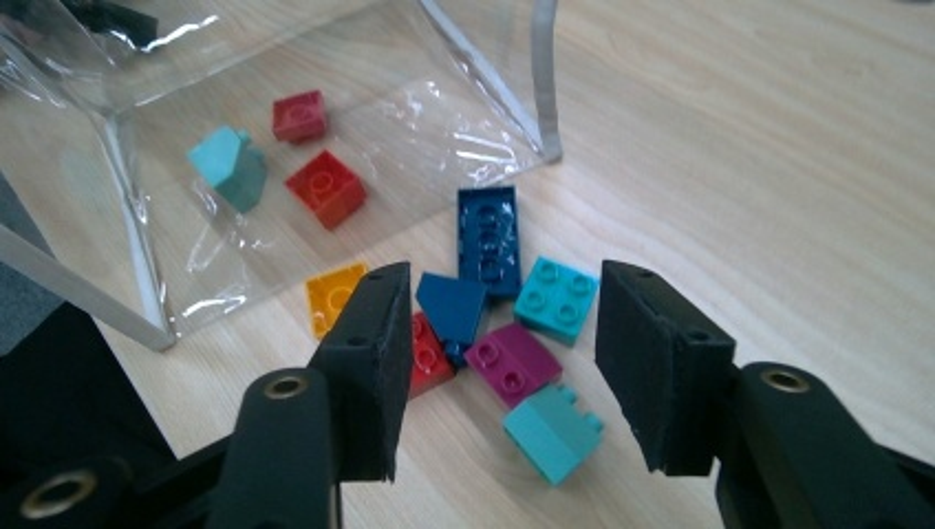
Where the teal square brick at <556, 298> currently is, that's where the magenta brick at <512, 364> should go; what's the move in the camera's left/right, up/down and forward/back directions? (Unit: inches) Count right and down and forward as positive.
(+0.9, -1.0, +0.8)
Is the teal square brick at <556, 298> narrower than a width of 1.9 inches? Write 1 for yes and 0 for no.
1
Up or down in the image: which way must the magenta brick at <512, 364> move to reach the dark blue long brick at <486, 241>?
up
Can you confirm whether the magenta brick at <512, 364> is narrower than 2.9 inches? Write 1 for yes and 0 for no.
1
